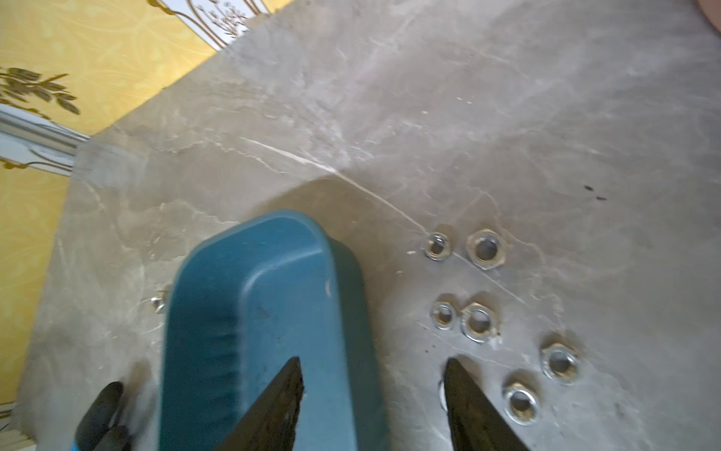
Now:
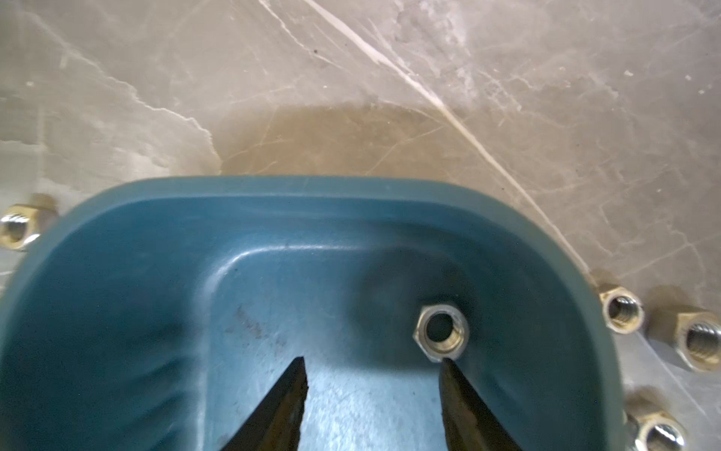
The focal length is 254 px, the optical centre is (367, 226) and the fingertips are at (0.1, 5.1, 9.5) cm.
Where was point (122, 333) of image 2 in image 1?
[207, 313]
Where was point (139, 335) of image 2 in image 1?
[214, 317]
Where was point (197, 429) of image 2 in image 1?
[244, 372]
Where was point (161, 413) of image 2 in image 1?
[227, 359]
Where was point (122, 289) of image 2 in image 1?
[205, 293]
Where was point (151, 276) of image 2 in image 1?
[216, 289]
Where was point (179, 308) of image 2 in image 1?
[231, 309]
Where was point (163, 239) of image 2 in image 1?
[216, 269]
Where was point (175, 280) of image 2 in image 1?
[228, 293]
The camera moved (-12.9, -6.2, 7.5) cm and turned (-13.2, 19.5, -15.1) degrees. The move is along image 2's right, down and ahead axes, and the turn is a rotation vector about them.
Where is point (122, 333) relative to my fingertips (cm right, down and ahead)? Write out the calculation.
Same point in image 1: (207, 313)
Lens distortion: small
Without the rotation = (207, 313) rotated by (13.2, -19.5, 15.1) degrees = (40, 199)
Parallax in y = 199 - 333 = -134 px
Pixels from centre = 199 - 226 = -27 px
Depth = (focal length × move down - pixels from centre × move ahead) / parallax = (254 × (-6.2) - (-27) × 7.5) / (-134) = (-1574.8 - (-202.5)) / (-134) = -1372.3 / (-134) = 10.2 cm
Right of the camera ≈ -9.9 cm
Down from the camera ≈ 4.0 cm
Offset = (right, down, depth) - fingertips = (-9.9, 4.0, 10.2) - (0.1, 5.1, 9.5) = (-10.0, -1.1, 0.7) cm
Would the fingertips close on that exact spot? no
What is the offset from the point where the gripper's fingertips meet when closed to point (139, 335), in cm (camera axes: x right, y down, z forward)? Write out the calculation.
Same point in image 1: (214, 317)
Lens distortion: small
Without the rotation = (214, 317) rotated by (13.2, -19.5, 15.1) degrees = (52, 207)
Parallax in y = 207 - 335 = -128 px
Pixels from centre = 207 - 226 = -19 px
Depth = (focal length × move down - pixels from centre × move ahead) / parallax = (254 × (-6.2) - (-19) × 7.5) / (-128) = (-1574.8 - (-142.5)) / (-128) = -1432.3 / (-128) = 11.2 cm
Right of the camera ≈ -10.1 cm
Down from the camera ≈ 4.5 cm
Offset = (right, down, depth) - fingertips = (-10.1, 4.5, 11.2) - (0.1, 5.1, 9.5) = (-10.2, -0.6, 1.7) cm
Would the fingertips close on that exact spot? no
